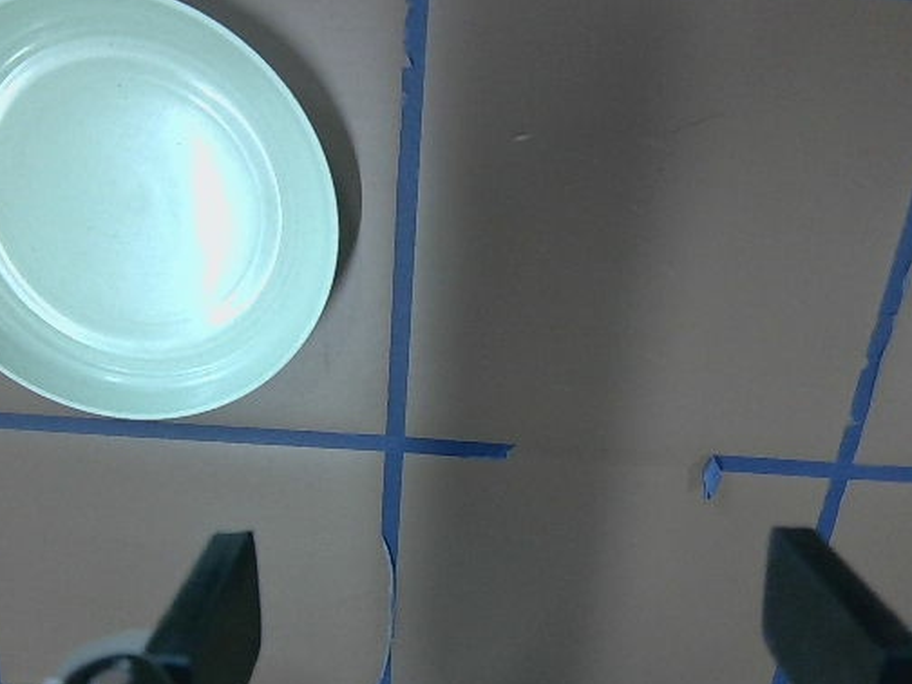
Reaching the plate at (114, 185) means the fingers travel 17.0 centimetres to the left, 6.3 centimetres up and 24.3 centimetres forward.
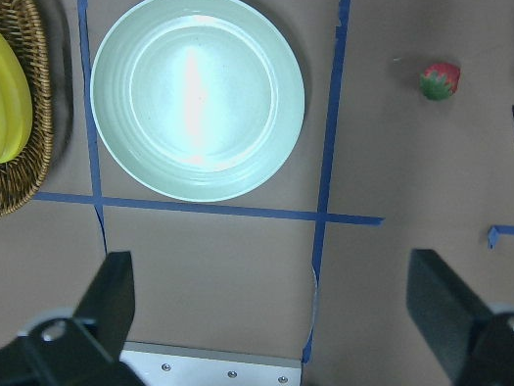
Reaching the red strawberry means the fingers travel 15.4 centimetres to the right, 4.9 centimetres up and 24.5 centimetres forward.
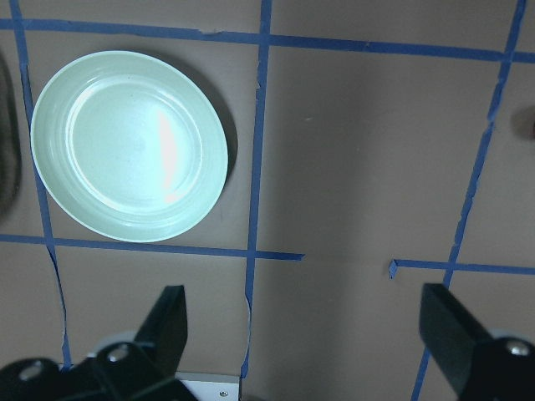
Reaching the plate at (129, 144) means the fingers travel 16.9 centimetres to the left, 4.3 centimetres up and 26.1 centimetres forward.
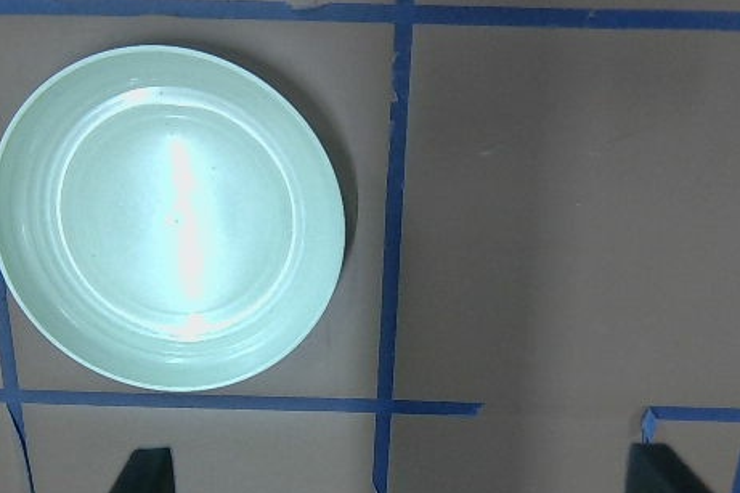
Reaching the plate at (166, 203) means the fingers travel 12.1 centimetres to the left, 2.6 centimetres up and 28.1 centimetres forward.
